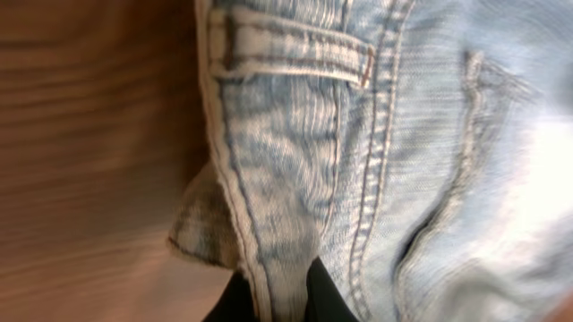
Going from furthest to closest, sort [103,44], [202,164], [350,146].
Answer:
1. [350,146]
2. [202,164]
3. [103,44]

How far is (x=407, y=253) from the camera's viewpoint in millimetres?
228

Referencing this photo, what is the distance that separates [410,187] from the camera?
19.7 cm

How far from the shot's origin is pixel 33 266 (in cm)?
14.3

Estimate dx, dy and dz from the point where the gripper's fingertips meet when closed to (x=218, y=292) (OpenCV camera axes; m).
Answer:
(-0.043, 0.051, 0.092)

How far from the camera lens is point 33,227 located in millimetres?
135

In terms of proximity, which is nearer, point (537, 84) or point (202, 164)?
point (202, 164)

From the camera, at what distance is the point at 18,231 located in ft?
0.44

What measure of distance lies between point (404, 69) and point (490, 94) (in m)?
0.07

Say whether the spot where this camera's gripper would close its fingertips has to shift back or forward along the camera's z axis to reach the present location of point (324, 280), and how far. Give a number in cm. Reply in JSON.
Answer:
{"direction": "back", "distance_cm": 2.4}

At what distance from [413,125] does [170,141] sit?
0.14 metres

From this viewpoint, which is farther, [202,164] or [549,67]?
[549,67]

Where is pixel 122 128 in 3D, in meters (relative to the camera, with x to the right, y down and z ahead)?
(-0.074, -0.015, 0.130)

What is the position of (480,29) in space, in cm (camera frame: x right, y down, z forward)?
(11.1, -7.6, 16.6)

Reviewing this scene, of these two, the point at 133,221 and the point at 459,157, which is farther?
the point at 459,157

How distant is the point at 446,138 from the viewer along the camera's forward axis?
19.0cm

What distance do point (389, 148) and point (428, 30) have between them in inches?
2.70

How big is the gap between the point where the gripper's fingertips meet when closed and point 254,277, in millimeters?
24

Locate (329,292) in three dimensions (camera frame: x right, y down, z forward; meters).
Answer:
(0.010, 0.030, 0.066)

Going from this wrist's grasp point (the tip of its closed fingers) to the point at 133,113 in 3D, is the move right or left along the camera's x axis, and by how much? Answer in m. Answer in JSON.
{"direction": "left", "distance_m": 0.067}

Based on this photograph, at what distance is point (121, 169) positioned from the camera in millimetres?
137

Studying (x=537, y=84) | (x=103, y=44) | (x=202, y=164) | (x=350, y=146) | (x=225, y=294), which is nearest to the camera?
(x=225, y=294)

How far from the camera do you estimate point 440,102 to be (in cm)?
17.8

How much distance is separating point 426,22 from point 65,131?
0.598 ft

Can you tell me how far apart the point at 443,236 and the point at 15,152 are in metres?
0.27

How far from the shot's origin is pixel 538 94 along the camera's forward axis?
0.20 meters
